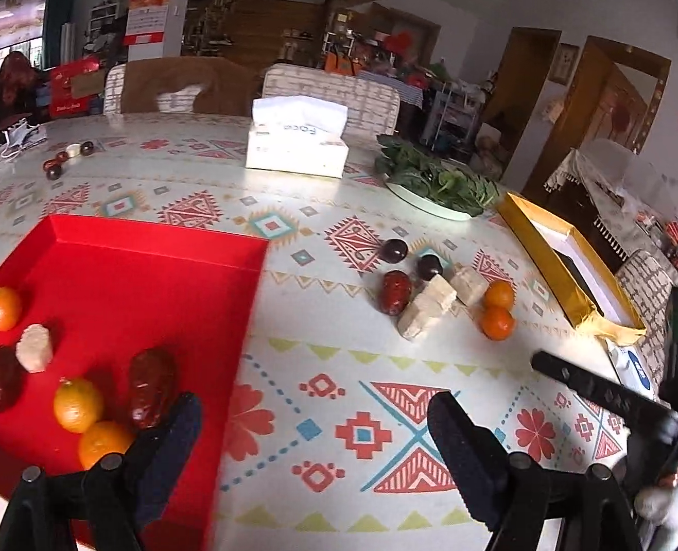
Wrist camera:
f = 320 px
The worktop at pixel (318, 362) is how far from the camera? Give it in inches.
8.5in
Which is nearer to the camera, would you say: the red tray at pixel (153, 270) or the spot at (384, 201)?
The red tray at pixel (153, 270)
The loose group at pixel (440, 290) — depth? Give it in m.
0.266m
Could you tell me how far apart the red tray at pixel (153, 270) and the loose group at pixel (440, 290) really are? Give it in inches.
9.7in
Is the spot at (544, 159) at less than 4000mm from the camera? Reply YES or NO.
YES
